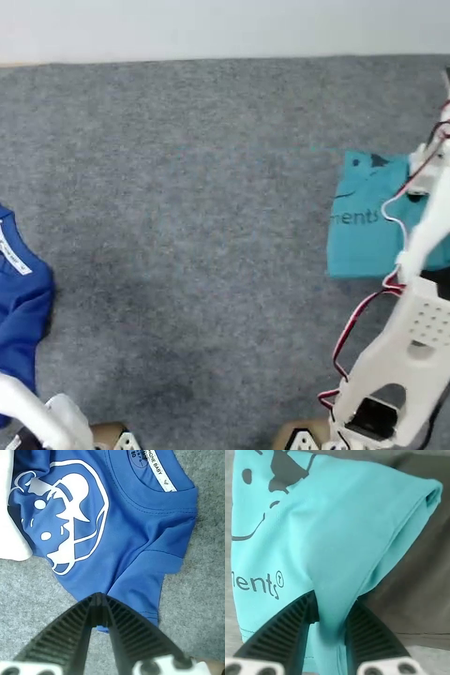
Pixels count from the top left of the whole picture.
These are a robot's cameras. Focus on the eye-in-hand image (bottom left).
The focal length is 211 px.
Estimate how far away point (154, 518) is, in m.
0.226
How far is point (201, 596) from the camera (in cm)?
23.7
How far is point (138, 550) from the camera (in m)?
0.222
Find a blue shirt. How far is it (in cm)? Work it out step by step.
Location: (138, 535)
Opposite edges: (11, 518), (188, 541)
Size in the image = sqrt((188 - 11)**2 + (541 - 518)**2) = 178 px
True size ~ 18.6 cm
Depth = focal length * true size / size in the image = 211 * 18.6 / 178 = 22.0 cm
